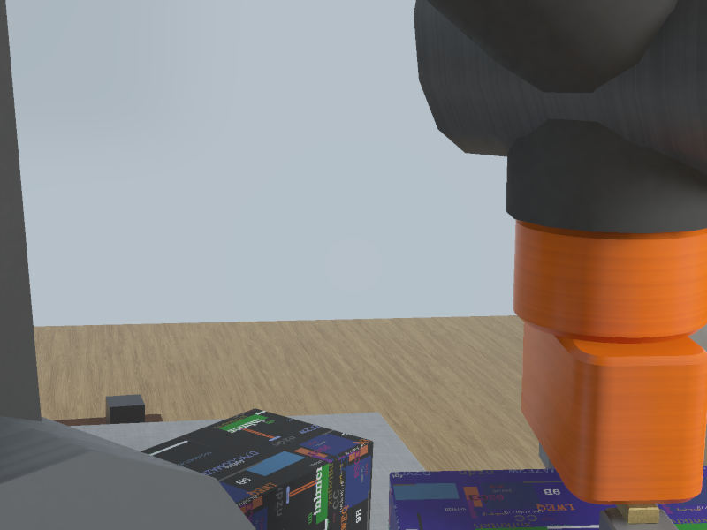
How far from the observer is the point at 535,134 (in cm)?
36.9

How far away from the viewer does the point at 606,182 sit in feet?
1.163

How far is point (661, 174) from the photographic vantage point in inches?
13.87

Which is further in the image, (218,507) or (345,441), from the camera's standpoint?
(345,441)

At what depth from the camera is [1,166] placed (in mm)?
137

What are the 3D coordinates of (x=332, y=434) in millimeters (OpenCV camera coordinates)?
(-13, 104, 649)

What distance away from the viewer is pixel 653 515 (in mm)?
364

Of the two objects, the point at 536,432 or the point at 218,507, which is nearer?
the point at 218,507

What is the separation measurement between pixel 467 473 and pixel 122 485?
0.324 metres

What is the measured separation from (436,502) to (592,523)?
6.1cm

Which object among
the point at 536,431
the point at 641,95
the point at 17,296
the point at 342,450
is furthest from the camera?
the point at 342,450

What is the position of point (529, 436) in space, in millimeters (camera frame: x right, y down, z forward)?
(602, 587, 3600)

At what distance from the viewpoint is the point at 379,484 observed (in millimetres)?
725

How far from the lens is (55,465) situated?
120 millimetres

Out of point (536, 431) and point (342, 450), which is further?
point (342, 450)

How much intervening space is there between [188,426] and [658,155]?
1.812 feet

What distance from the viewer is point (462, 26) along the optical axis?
320mm

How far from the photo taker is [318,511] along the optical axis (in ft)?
1.975

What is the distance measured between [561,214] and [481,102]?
0.049m

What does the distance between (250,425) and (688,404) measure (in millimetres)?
354

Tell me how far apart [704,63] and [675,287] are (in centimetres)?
8.5

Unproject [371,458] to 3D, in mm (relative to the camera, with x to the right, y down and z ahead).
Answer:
(11, 118, 642)

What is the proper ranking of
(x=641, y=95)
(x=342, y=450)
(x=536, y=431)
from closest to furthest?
(x=641, y=95), (x=536, y=431), (x=342, y=450)
